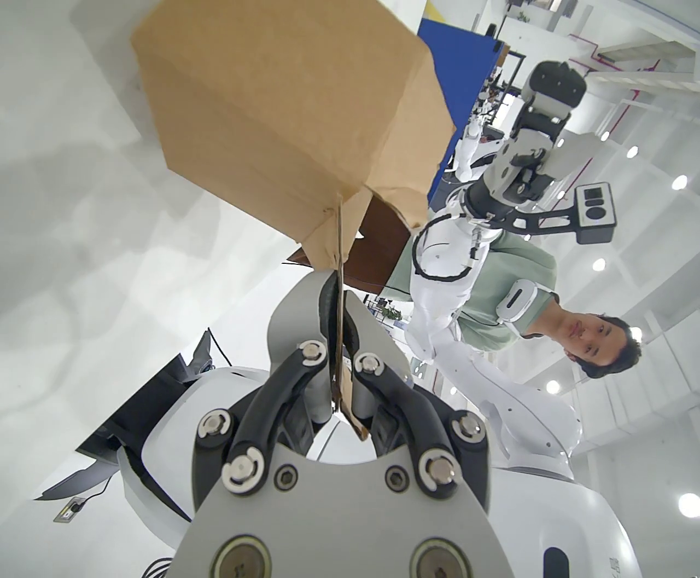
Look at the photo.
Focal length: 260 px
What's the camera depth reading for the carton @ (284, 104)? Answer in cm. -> ~9 cm
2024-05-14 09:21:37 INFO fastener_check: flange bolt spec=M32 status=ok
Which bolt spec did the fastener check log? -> M32
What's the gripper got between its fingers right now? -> It's pinching a thin brown cardboard flap edge-on.
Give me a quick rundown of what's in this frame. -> A grey and black two-finger gripper is in the foreground with an open cardboard box just beyond it. To the right there's a white robot arm with a camera-like module on it, and a person in a green shirt stands behind. The background is a bright white indoor space with ceiling lights, and the view is tilted sideways.
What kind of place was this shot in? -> bright white indoor lab or workshop
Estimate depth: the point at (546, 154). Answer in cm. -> ~22 cm
